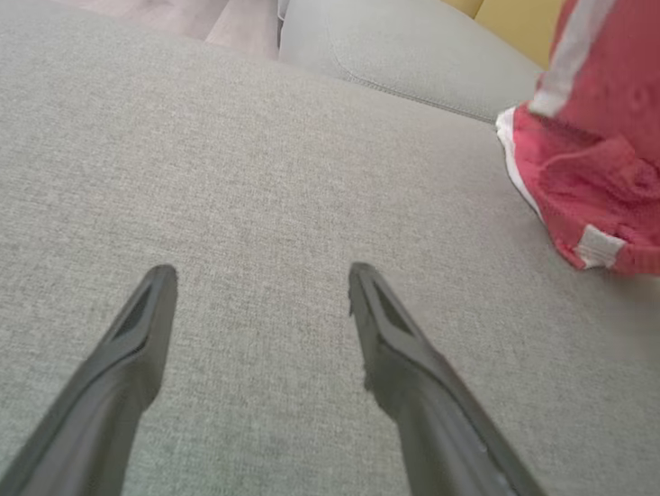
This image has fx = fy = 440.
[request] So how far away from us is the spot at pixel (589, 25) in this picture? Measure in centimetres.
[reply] Looks like 27 cm.
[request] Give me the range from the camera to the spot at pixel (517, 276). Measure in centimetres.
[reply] Close to 25 cm.
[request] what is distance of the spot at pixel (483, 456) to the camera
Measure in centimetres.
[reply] Roughly 7 cm from the viewpoint.
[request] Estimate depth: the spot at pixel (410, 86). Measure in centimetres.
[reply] About 64 cm.
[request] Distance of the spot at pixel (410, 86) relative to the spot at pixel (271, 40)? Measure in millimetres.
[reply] My estimate is 1356 mm.
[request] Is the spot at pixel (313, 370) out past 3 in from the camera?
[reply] Yep.
